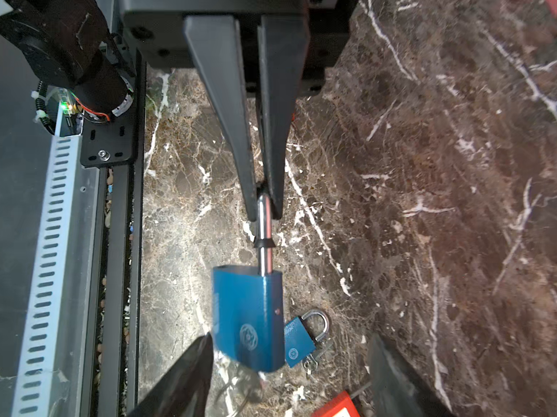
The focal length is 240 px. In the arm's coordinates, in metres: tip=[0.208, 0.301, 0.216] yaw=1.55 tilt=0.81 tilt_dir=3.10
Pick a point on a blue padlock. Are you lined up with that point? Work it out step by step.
Blue padlock: pixel (299, 344)
Spot straight below the gripper: (285, 343)
Gap right in the picture ≈ 0.020 m
Gap up in the picture ≈ -0.025 m
Picture right, in the arm's axes = (cos(yaw), sin(yaw)) = (cos(1.55), sin(1.55)) = (0.021, 1.000)
Picture up, in the arm's axes = (-sin(yaw), cos(yaw)) = (-1.000, 0.021)
Move = gap right · picture right + gap up · picture up = 0.020 · (0.021, 1.000) + (-0.025) · (-1.000, 0.021) = (0.025, 0.019) m
Target = tip + move = (0.208, 0.301) + (0.025, 0.019) = (0.233, 0.320) m
Length of the move = √(0.025² + 0.019²) = 0.031 m
Lined up (within 0.02 m)? 0.031 ≥ 0.02, so no
